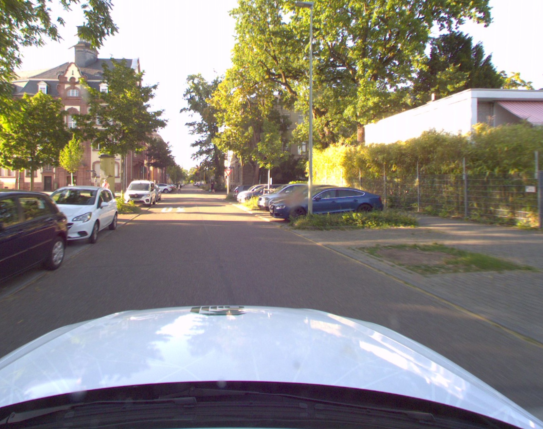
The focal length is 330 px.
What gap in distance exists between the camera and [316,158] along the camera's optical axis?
26702 mm

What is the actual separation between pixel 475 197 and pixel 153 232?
466 inches

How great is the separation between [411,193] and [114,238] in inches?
538

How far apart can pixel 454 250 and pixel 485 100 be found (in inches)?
582

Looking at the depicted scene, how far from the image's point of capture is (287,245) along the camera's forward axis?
8706 millimetres

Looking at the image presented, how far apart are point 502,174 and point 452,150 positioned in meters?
2.38

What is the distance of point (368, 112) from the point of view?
87.7 feet

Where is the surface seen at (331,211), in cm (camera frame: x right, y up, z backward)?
(228, 15, -1401)

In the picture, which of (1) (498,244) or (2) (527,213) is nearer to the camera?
(1) (498,244)

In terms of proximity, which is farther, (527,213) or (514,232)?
(527,213)

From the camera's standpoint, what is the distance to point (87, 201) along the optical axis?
849cm

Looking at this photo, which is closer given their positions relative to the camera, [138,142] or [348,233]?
[348,233]

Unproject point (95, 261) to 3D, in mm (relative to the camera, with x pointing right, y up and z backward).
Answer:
(-3554, -960, -6231)

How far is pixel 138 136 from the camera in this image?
16669 millimetres

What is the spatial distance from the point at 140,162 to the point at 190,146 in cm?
992

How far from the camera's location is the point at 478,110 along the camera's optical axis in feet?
63.4

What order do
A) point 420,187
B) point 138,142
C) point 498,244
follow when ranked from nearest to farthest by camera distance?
point 498,244, point 420,187, point 138,142

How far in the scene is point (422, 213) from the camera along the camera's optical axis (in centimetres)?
1570

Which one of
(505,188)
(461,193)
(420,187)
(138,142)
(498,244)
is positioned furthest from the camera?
(138,142)

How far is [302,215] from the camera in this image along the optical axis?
13224 millimetres

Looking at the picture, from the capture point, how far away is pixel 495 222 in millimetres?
12773

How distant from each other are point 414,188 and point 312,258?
11146 millimetres

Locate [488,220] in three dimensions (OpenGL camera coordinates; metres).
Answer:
(7.27, -0.13, -12.99)
